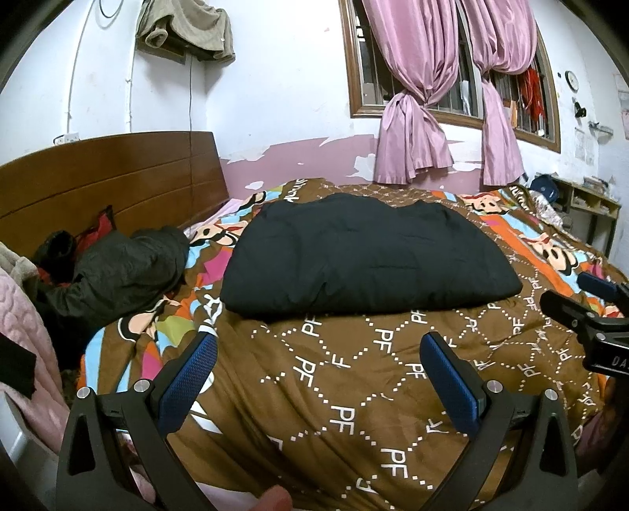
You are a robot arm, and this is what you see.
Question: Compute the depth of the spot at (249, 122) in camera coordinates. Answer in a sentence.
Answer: The estimated depth of the spot at (249, 122) from the camera is 1257 mm.

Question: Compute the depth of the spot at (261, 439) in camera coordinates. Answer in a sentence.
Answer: The estimated depth of the spot at (261, 439) from the camera is 187 mm.

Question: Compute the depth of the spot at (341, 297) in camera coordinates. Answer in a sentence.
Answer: The estimated depth of the spot at (341, 297) from the camera is 297 mm.

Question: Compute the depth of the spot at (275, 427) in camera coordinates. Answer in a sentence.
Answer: The estimated depth of the spot at (275, 427) from the camera is 189 mm.

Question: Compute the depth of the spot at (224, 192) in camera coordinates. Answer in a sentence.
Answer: The estimated depth of the spot at (224, 192) from the camera is 1384 mm.

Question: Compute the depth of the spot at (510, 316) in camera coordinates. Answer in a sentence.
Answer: The estimated depth of the spot at (510, 316) from the camera is 315 mm.

